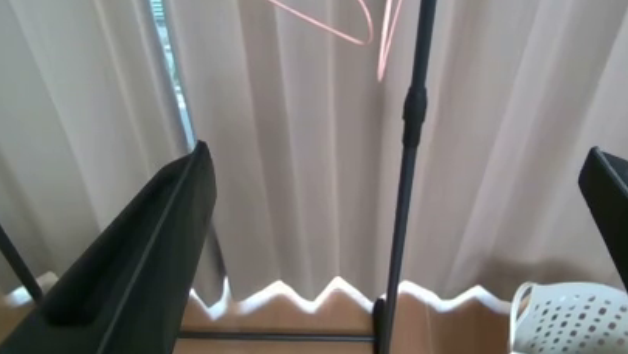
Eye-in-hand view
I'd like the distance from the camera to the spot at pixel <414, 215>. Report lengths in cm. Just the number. 126.5
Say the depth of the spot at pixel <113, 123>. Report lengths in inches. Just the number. 42.1
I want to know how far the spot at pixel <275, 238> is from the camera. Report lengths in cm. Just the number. 131.1
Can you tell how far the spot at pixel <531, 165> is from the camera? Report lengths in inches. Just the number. 42.6
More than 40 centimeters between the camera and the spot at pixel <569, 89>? Yes.
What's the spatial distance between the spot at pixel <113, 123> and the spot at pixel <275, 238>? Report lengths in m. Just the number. 0.472
